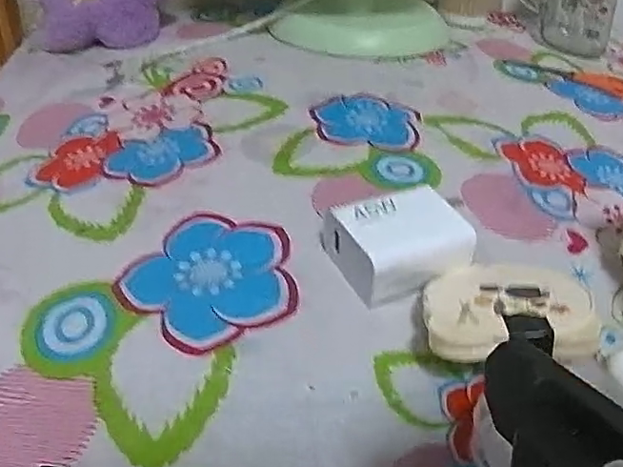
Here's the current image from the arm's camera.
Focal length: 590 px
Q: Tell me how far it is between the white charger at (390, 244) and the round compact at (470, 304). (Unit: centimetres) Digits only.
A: 4.4
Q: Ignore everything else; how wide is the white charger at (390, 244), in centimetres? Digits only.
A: 6.4
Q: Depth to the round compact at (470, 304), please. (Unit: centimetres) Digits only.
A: 23.0
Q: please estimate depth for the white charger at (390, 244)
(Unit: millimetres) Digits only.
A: 248
